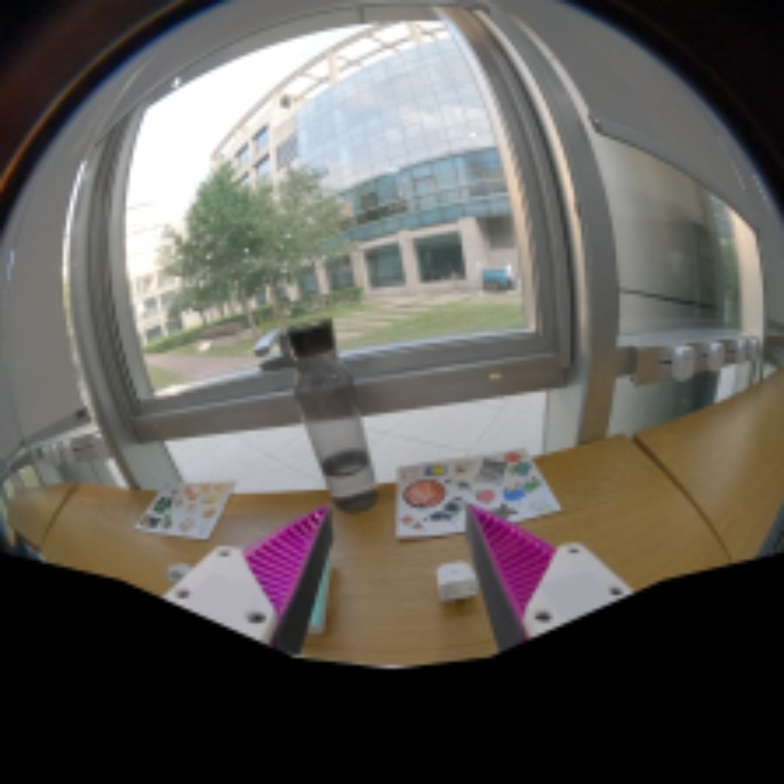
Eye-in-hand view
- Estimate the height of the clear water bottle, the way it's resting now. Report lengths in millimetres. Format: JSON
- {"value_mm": 251}
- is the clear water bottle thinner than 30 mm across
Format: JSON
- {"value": false}
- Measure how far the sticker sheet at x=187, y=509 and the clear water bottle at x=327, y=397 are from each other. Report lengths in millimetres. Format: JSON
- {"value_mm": 372}
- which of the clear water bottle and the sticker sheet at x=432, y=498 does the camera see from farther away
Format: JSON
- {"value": "sticker sheet"}
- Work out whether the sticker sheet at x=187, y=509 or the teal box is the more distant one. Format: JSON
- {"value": "sticker sheet"}
